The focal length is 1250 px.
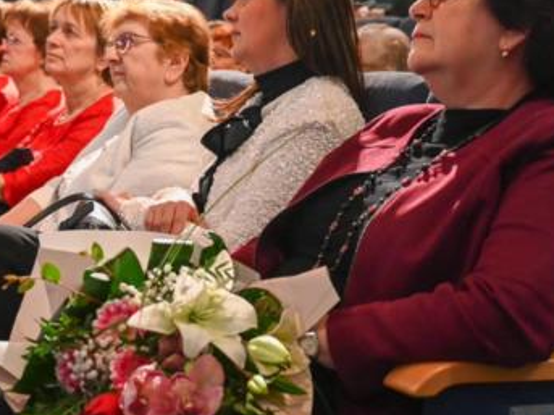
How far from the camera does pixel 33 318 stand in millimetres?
1487

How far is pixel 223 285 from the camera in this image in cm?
127

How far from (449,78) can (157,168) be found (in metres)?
0.94

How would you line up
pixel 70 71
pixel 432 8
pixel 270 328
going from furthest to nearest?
pixel 70 71 → pixel 432 8 → pixel 270 328

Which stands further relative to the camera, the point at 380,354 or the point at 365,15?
the point at 365,15

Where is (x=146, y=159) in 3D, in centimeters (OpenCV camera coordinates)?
(-25, -9, 242)

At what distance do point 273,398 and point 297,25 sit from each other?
91cm

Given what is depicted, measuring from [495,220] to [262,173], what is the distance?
62cm

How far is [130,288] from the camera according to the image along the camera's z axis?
125 centimetres

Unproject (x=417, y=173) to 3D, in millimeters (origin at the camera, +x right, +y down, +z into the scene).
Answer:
(180, -43, 1597)

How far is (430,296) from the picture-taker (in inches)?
52.7

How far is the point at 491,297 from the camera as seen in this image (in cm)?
130

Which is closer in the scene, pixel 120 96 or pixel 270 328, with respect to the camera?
pixel 270 328

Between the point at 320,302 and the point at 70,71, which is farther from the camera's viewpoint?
the point at 70,71

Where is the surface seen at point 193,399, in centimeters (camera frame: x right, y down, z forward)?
(-8, 18, 118)

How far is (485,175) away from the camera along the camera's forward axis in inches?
55.5

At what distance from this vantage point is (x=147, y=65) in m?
2.52

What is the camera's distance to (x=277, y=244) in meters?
1.75

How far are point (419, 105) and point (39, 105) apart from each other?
1735 mm

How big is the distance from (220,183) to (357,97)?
267mm

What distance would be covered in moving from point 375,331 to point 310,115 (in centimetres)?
64

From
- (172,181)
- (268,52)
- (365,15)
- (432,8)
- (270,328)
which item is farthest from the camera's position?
(365,15)

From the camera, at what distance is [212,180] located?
6.98 ft
